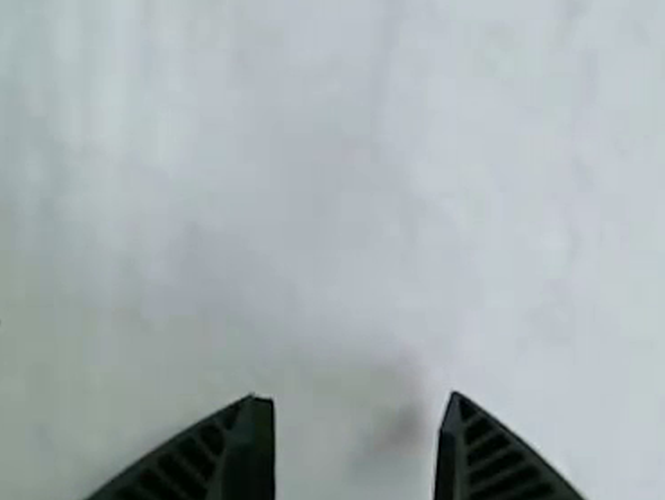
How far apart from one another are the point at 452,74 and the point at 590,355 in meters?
0.058

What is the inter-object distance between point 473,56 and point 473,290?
0.136 feet

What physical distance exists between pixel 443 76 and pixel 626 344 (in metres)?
0.061

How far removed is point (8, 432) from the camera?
14.9 cm

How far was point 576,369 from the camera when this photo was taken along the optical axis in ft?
0.511

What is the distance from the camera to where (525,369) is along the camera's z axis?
154 mm

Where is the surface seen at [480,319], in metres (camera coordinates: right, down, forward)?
(0.027, 0.013, 0.152)

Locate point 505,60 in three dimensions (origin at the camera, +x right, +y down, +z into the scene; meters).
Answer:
(0.030, -0.033, 0.148)

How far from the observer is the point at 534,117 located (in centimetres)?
15.0

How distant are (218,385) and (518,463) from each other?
0.198 ft

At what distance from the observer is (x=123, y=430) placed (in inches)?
5.84

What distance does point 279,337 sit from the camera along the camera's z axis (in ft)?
0.486

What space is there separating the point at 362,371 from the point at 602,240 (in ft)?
0.166

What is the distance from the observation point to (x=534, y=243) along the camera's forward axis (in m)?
0.152

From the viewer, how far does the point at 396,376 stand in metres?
0.150

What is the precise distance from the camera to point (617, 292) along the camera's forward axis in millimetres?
155

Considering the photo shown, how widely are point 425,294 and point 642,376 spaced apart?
0.149ft

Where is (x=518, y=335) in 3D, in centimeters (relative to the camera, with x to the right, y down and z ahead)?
(3.5, 1.6, 15.3)
